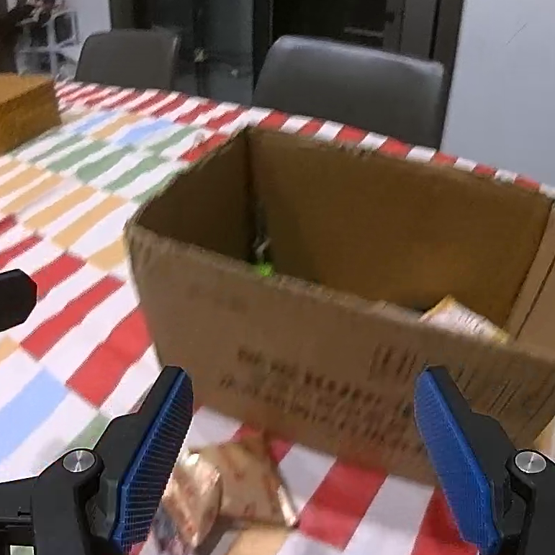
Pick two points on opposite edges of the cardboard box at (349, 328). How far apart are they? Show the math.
True span ≈ 19.6 cm
Edge pixels: (315, 447), (398, 158)
Apparent span = √((398 − 315)² + (447 − 158)²) = 301 px
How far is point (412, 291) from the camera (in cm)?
34.5
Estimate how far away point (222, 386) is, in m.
0.26
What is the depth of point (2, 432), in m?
0.26
